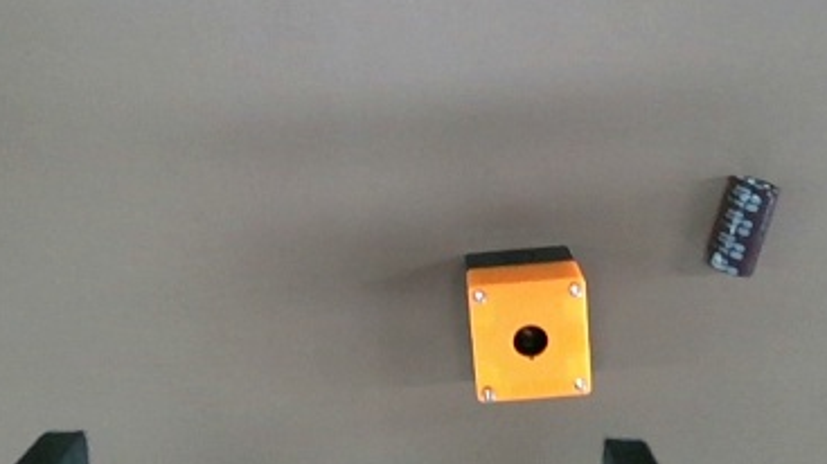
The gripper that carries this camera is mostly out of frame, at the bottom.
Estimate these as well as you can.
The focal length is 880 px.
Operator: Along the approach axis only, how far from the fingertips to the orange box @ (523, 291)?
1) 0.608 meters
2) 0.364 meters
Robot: 2) 0.364 meters
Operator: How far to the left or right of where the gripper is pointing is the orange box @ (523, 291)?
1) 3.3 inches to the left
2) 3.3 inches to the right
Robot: 2) 3.3 inches to the right
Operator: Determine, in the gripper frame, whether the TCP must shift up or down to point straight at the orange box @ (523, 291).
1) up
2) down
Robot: 2) down
